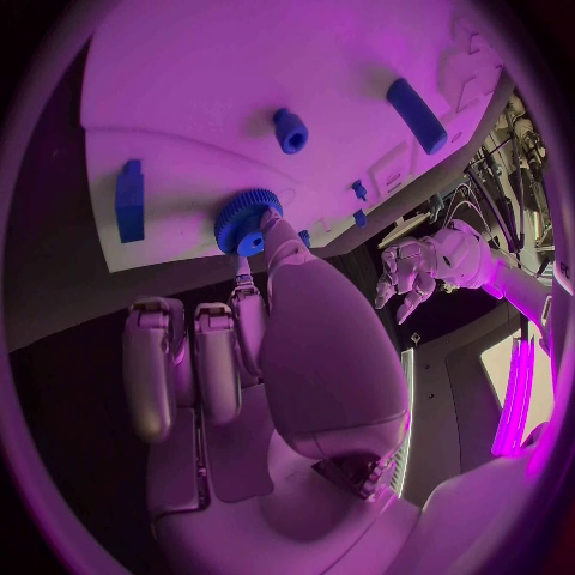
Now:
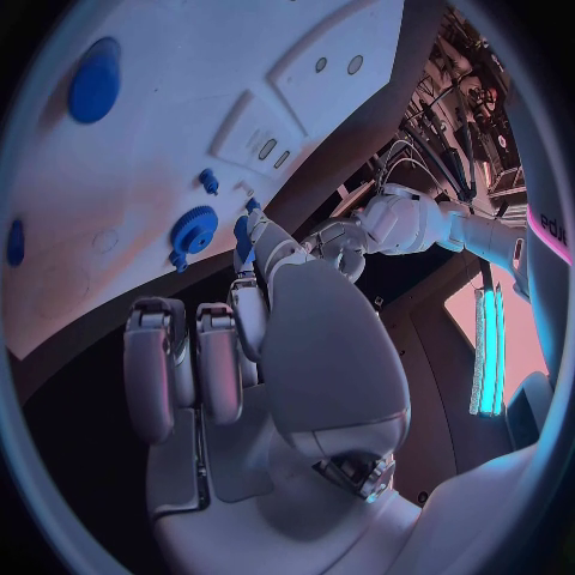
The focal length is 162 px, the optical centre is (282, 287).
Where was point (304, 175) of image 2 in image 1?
[392, 201]
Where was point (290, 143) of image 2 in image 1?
[402, 177]
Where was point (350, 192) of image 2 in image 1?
[405, 221]
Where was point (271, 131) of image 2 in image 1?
[400, 168]
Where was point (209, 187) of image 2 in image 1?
[360, 193]
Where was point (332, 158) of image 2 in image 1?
[412, 191]
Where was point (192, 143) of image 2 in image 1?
[366, 159]
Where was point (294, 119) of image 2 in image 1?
[411, 162]
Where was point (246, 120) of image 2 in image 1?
[395, 158]
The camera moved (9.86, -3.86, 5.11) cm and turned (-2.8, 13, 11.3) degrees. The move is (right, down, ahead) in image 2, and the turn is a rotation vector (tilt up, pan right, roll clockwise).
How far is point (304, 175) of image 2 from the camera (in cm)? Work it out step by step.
Match in image 1: (392, 201)
Lens distortion: too large to triangulate
Depth by eye ≈ 28.6 cm
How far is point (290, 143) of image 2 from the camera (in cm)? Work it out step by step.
Match in image 1: (402, 177)
Lens distortion: too large to triangulate
Depth by eye ≈ 16.2 cm
